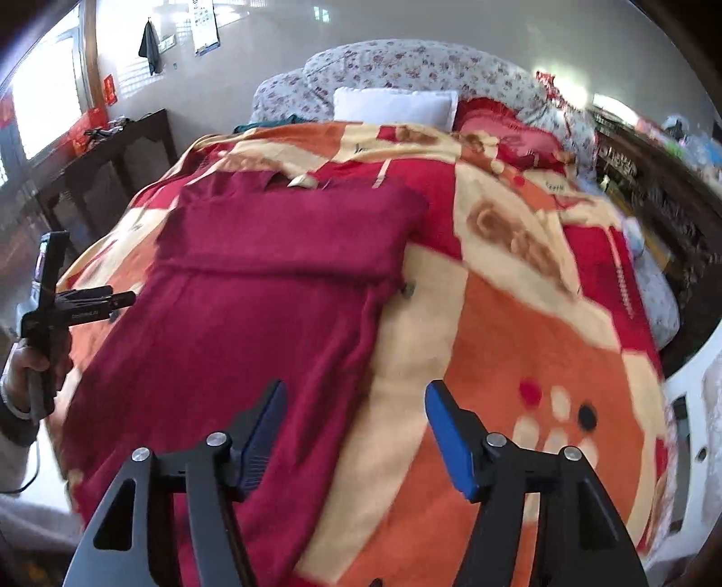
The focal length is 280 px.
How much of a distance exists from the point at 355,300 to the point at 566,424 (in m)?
0.246

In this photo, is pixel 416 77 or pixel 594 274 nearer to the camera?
pixel 594 274

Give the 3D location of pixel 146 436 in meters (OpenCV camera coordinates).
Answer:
(-0.203, 0.122, 0.194)

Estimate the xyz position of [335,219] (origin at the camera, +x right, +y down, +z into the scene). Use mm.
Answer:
(-22, -101, 294)

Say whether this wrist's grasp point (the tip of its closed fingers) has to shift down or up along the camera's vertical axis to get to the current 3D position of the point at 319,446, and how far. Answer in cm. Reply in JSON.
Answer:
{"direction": "down", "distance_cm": 6.7}

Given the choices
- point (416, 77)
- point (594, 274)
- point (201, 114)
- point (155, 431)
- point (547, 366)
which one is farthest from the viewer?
point (201, 114)

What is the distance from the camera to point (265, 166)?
45.4 cm

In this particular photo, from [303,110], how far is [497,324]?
3.239 ft

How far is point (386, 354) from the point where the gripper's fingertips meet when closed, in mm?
117

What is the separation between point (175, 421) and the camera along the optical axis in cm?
20.6

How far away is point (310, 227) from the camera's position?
0.988 ft

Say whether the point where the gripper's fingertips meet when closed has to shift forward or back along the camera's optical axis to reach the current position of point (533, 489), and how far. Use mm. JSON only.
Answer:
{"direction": "back", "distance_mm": 72}

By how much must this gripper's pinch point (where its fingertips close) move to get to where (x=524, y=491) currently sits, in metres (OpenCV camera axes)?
(0.041, 0.008, -0.080)

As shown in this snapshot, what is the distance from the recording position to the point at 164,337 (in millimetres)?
267

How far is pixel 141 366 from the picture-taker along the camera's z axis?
24.4cm

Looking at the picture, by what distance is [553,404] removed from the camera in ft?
0.693

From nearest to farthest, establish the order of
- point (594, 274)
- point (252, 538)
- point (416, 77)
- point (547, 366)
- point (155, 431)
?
1. point (252, 538)
2. point (155, 431)
3. point (547, 366)
4. point (594, 274)
5. point (416, 77)

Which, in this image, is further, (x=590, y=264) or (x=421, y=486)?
(x=590, y=264)

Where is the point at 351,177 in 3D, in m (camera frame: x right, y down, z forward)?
(-0.008, -0.239, 0.457)

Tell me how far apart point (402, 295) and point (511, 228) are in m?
0.264

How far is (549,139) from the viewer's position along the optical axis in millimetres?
569

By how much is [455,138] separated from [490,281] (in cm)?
63.7

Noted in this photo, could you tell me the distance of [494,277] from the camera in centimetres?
27.6

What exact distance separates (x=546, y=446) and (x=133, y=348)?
456 millimetres

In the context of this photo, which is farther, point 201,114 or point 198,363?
point 201,114

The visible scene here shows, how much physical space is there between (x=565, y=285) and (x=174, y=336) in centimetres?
54.2

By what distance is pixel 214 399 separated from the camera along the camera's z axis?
0.221 m
